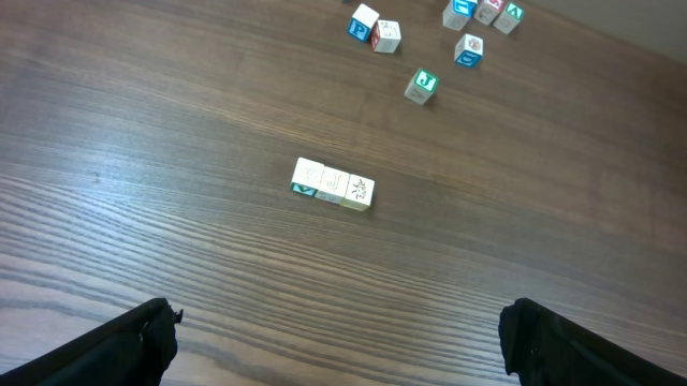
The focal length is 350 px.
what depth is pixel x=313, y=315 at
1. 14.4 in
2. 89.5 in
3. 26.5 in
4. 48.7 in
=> 1
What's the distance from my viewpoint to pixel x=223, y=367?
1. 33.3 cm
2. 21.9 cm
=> 1
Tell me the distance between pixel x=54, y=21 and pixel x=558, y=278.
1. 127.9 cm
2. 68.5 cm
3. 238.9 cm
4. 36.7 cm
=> 2
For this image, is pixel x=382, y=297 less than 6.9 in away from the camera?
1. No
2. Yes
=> 1
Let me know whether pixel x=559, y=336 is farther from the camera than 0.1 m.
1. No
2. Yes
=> 1
